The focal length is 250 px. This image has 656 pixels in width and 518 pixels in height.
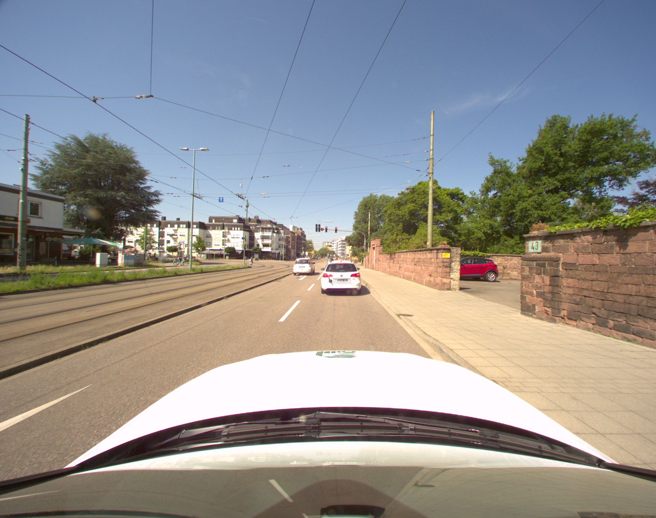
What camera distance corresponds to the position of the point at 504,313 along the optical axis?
6.56 meters

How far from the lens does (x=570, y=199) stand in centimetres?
2447

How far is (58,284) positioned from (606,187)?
45.8 m

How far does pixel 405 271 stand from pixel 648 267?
12775mm

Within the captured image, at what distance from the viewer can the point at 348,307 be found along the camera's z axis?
25.2ft

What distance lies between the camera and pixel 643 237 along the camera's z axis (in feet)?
13.2

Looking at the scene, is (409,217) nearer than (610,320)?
No

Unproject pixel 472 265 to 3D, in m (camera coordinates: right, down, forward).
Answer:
(9.45, 0.56, 16.52)

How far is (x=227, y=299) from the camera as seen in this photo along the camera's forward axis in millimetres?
9600

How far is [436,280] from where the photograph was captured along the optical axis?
37.5ft

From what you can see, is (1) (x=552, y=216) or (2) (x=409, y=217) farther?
(2) (x=409, y=217)

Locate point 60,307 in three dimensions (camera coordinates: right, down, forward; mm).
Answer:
(-7704, 1392, 6948)

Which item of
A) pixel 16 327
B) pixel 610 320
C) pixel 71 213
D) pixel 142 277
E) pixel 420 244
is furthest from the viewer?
pixel 71 213

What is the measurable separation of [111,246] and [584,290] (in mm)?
43188

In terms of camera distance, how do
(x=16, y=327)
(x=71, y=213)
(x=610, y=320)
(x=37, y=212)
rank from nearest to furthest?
(x=610, y=320) < (x=16, y=327) < (x=37, y=212) < (x=71, y=213)

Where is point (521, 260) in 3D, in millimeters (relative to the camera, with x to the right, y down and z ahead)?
(4992, 89, 6488)

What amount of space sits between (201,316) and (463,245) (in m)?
46.4

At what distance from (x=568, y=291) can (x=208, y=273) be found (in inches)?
876

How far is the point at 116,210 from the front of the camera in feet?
119

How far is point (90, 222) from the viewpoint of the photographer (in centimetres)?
3516

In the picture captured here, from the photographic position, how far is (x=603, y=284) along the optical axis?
4604 millimetres

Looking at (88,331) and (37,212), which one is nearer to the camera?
(88,331)

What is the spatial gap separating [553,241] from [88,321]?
10891 mm
